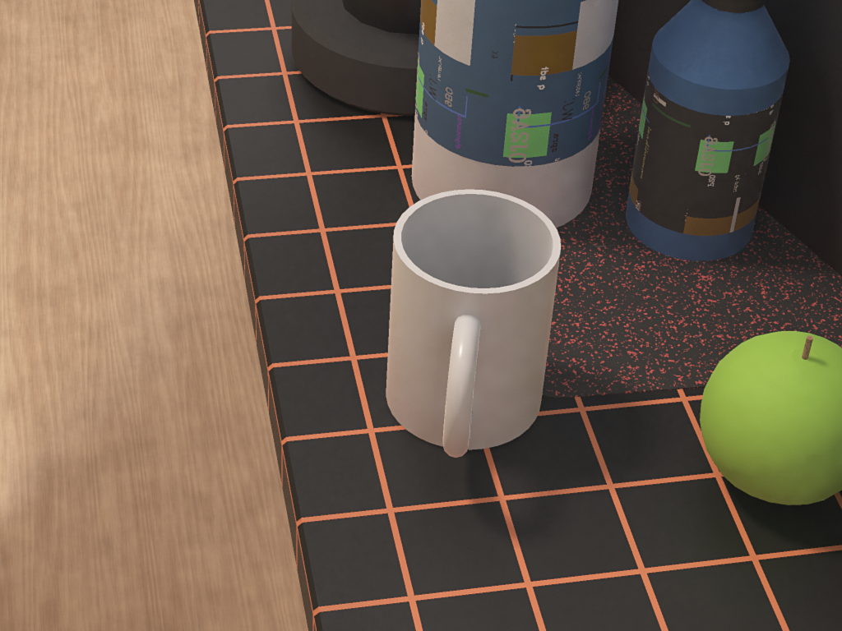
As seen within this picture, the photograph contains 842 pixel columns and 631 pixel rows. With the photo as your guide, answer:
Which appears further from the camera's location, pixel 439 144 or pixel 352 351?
pixel 439 144

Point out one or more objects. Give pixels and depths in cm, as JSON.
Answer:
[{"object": "mug", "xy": [470, 318], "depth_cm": 65.8}]

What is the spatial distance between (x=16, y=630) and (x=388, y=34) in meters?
1.02

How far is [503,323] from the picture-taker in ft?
2.18

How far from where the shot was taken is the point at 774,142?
818 mm

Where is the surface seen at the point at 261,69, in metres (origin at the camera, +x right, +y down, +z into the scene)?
(-0.084, -0.129, 0.914)

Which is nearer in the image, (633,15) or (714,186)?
(714,186)

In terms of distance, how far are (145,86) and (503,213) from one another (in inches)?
71.33

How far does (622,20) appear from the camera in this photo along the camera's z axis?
35.37 inches

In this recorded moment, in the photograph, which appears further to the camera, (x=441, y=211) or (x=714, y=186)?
(x=714, y=186)

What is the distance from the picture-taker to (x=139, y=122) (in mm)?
2378

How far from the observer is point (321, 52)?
2.886 feet

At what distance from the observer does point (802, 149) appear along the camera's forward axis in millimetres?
802

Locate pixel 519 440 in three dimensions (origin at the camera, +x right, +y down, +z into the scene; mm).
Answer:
(40, 51, 714)

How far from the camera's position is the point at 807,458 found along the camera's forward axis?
2.144 feet

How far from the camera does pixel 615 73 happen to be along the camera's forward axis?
91.9 centimetres

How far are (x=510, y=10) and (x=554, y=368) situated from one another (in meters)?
0.15

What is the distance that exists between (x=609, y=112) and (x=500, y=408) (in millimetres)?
255
